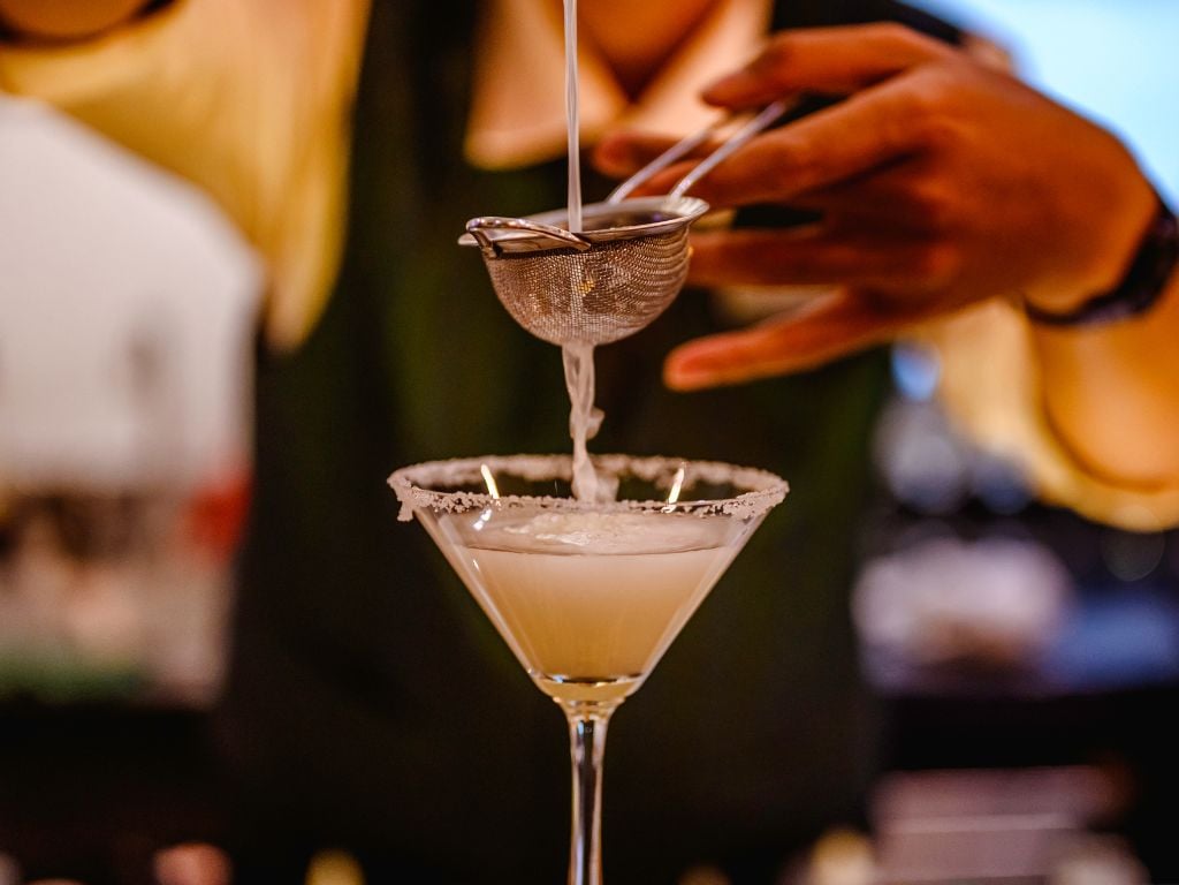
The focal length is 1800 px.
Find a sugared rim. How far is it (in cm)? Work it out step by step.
Pixel: (558, 464)
Endpoints: (389, 483), (789, 486)
Size in pixels = √((789 − 389)² + (486 − 483)²) = 400 px
Real size ≈ 11.2 cm
Distance from the camera = focal length × real size ÷ size in pixels = 1800 × 11.2 ÷ 400 = 50.4 cm
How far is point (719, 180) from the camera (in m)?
0.479
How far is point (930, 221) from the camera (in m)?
0.510
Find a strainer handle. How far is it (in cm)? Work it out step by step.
Pixel: (693, 144)
Endpoints: (606, 201), (788, 106)
Size in pixels = √((788 − 606)² + (201 − 106)²) = 205 px
Real size ≈ 5.7 cm
Distance from the camera = focal length × real size ÷ size in pixels = 1800 × 5.7 ÷ 205 = 50.0 cm
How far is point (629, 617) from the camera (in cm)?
48.1
